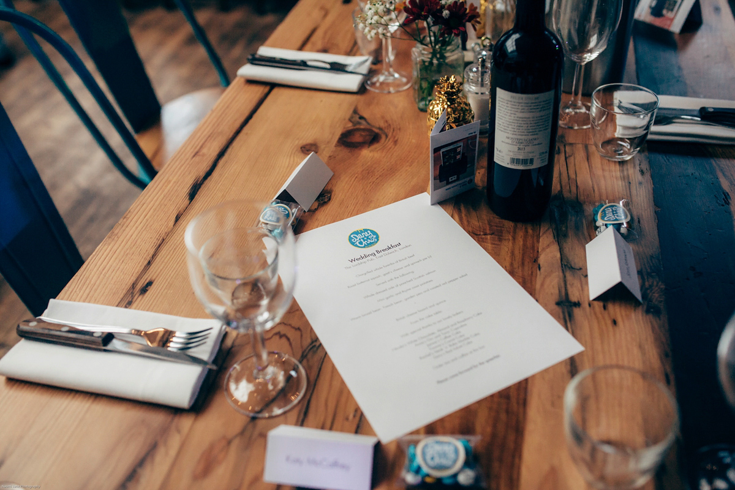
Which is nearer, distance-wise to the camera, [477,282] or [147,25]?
[477,282]

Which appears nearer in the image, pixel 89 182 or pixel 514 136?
pixel 514 136

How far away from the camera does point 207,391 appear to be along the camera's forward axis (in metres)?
0.59

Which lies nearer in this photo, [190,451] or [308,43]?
[190,451]

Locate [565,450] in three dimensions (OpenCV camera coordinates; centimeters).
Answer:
(20, 20, 50)

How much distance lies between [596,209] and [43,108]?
10.4ft

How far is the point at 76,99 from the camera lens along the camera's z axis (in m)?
1.16

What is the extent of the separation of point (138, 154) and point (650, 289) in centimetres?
114

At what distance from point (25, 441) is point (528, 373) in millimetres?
554

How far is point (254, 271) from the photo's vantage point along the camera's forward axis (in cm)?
65

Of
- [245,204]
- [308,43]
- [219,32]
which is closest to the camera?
[245,204]

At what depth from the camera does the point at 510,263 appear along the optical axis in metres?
0.71

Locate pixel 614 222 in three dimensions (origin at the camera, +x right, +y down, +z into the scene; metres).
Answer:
(0.35, -0.03, 0.73)

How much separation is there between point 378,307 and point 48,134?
8.95 feet

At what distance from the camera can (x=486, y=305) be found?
2.15ft

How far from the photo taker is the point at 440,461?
479 mm

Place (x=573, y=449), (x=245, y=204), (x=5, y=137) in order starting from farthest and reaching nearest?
(x=5, y=137) > (x=245, y=204) > (x=573, y=449)

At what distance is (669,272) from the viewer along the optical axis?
2.22 feet

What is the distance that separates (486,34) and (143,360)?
0.96 meters

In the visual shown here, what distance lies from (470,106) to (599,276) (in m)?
0.36

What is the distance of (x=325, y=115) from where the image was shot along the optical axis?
1.05 metres

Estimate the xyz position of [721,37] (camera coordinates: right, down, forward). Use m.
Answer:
(0.82, -0.48, 1.18)

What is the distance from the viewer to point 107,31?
134 centimetres
